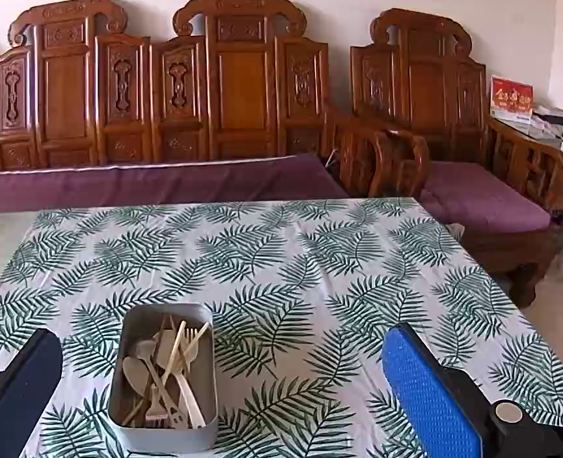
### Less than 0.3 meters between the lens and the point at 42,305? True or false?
false

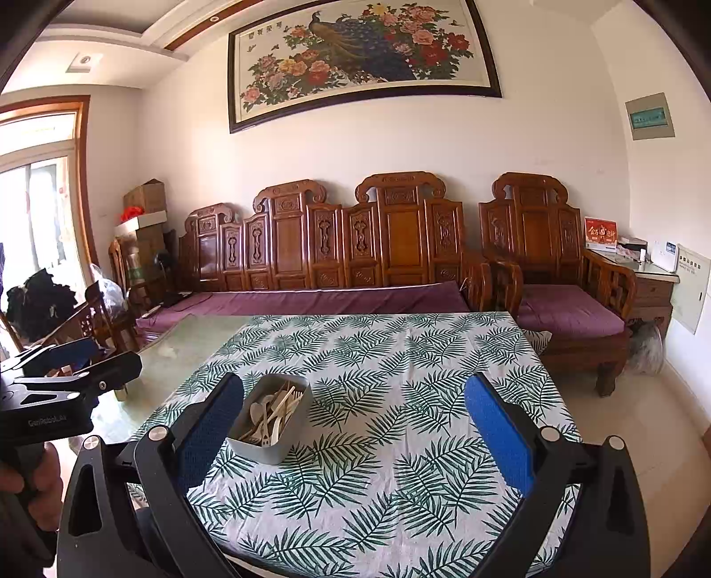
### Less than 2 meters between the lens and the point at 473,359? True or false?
true

